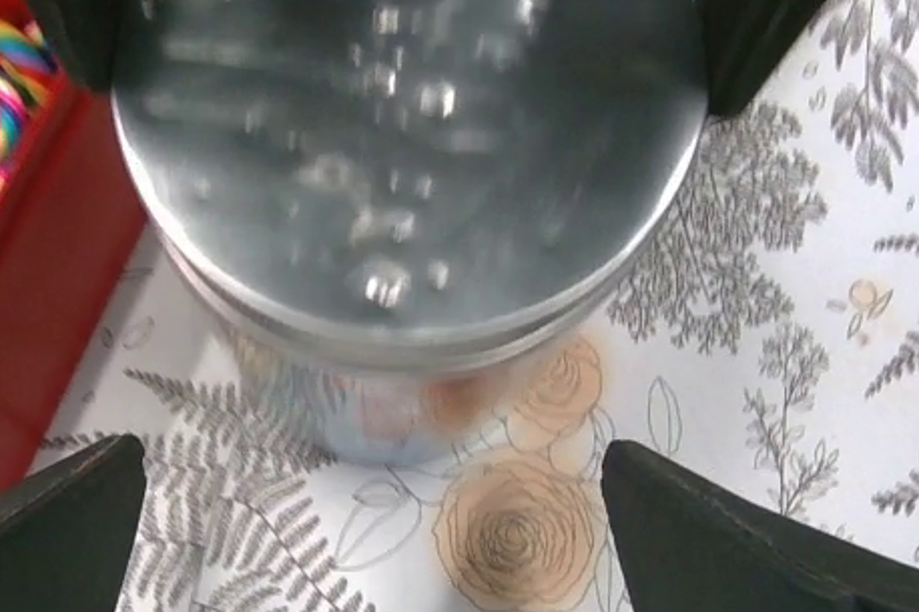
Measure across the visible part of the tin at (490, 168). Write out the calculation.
True size ≈ 7.4 cm
Opposite edges: (129, 168), (685, 168)
Size in the image = 685 - 129 = 556 px
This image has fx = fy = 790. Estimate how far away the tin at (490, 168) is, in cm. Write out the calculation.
Distance = focal length * true size / size in the image = 790 * 7.4 / 556 = 10.5 cm
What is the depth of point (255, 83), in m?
0.107
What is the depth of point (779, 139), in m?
0.225
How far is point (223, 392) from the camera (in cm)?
20.0
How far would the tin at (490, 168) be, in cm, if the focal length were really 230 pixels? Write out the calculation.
Distance = focal length * true size / size in the image = 230 * 7.4 / 556 = 3.1 cm
